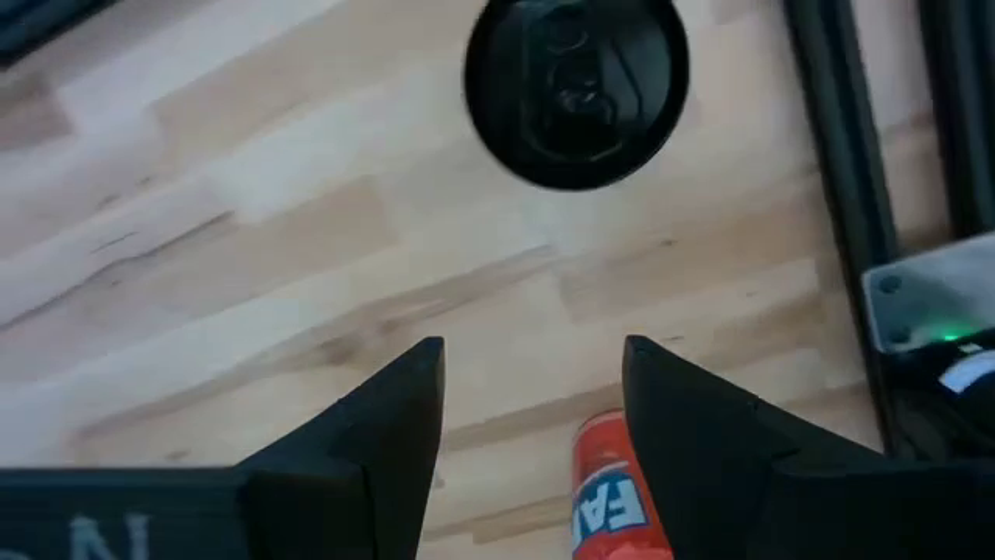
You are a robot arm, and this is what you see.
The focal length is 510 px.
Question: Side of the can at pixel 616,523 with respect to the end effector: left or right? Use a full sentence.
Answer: Measured against the claw, the can at pixel 616,523 lies right.

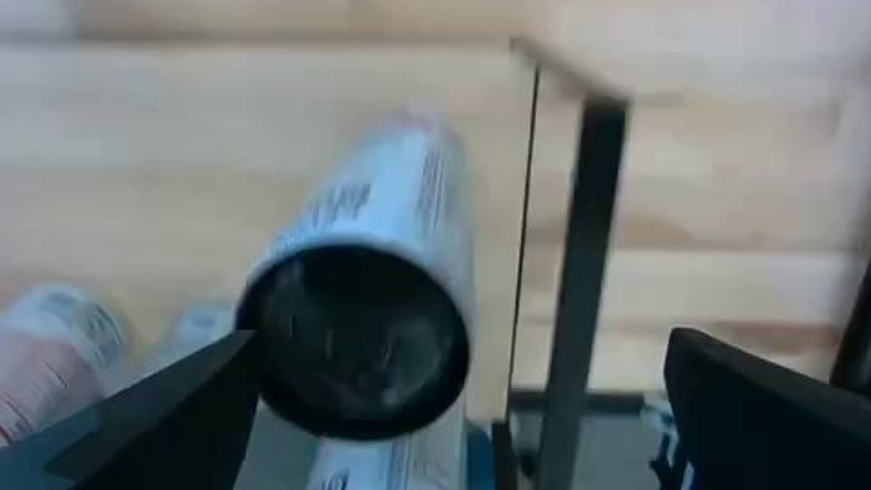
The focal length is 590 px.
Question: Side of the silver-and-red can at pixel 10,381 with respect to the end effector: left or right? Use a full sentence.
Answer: Measured against the claw, the silver-and-red can at pixel 10,381 lies left.

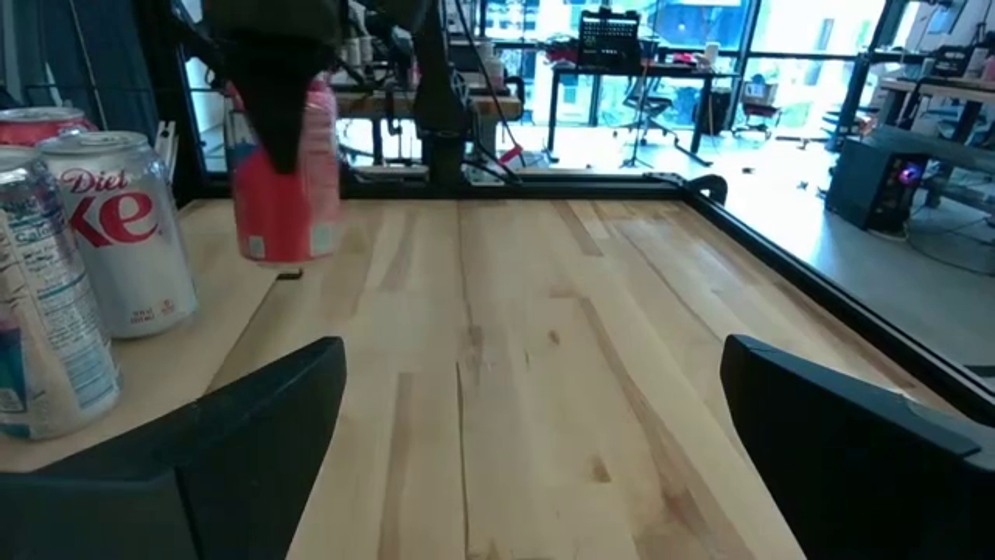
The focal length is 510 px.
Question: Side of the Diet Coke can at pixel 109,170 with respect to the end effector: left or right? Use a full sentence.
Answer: Measured against the claw, the Diet Coke can at pixel 109,170 lies left.

